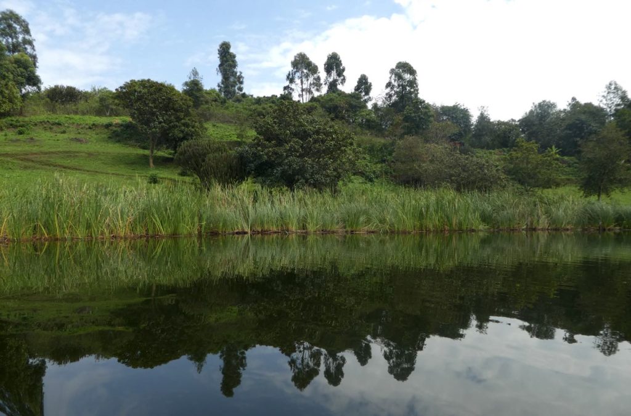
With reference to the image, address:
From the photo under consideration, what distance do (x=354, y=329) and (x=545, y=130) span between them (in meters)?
50.2

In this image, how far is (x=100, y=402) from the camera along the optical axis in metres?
2.09

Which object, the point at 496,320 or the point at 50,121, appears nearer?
the point at 496,320

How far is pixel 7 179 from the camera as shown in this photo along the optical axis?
18.6 m

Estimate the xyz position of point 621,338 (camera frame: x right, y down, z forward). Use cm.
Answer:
(232, 99, 304)

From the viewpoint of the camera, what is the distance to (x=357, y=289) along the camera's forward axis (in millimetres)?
4484

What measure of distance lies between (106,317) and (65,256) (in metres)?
4.56

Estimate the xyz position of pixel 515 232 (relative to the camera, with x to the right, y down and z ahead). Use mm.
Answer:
(7316, 902, 14688)

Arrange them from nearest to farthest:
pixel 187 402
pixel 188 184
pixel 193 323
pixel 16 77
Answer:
1. pixel 187 402
2. pixel 193 323
3. pixel 188 184
4. pixel 16 77

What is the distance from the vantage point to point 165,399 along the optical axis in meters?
2.09

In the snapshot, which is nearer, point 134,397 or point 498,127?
point 134,397

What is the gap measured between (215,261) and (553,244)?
8653 mm

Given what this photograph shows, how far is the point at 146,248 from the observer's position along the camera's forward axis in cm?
851

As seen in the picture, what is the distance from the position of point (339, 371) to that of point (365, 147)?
3423 centimetres

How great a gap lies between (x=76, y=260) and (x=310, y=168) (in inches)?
492

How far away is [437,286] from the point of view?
15.5ft

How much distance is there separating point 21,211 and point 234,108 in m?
36.3

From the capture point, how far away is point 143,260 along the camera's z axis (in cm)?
679

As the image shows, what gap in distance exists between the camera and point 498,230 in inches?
593

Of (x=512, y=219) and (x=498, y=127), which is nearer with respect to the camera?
(x=512, y=219)

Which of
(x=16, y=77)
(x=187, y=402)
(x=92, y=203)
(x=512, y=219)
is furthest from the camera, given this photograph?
(x=16, y=77)

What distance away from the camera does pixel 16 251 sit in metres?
7.98

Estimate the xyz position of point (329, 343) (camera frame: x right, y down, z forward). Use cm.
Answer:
(10, 95, 281)
